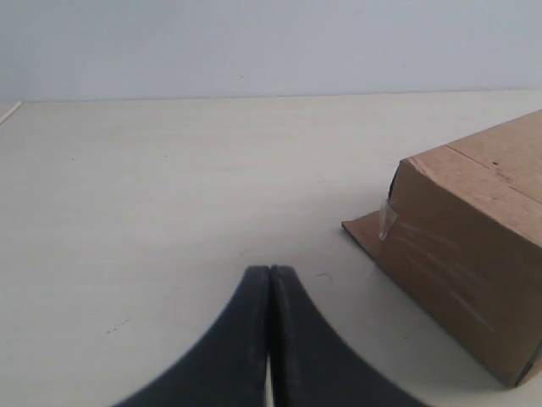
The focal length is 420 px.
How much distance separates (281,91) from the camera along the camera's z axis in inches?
26.05

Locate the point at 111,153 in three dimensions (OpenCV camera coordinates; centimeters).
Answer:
(-19.8, -4.0, 52.5)

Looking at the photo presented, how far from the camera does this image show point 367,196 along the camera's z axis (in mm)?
443

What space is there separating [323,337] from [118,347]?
0.263 metres

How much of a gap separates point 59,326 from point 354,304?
0.223 metres

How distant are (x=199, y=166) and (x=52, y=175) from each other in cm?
16.8

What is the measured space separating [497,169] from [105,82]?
1.822 ft

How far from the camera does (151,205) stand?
1.428 feet

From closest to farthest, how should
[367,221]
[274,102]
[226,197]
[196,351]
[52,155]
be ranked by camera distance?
[196,351] → [367,221] → [226,197] → [52,155] → [274,102]

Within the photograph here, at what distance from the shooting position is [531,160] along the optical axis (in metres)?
0.299

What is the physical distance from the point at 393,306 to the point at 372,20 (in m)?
0.431

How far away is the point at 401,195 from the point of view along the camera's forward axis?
1.005ft

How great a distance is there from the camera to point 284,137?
55.2 centimetres

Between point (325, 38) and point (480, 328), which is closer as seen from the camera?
point (480, 328)

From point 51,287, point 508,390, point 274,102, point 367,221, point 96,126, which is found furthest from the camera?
point 274,102

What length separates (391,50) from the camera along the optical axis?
629 millimetres

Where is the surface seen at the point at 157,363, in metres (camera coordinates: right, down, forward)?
(-0.077, 0.123, 0.289)

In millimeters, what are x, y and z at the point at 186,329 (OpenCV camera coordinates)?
(-61, 107, 311)

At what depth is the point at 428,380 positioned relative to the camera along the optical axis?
10.83 inches

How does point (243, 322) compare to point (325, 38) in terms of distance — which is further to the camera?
point (325, 38)

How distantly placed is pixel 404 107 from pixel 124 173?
1.347 ft

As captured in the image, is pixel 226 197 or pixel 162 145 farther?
pixel 162 145

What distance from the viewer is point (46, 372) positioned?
0.284 m
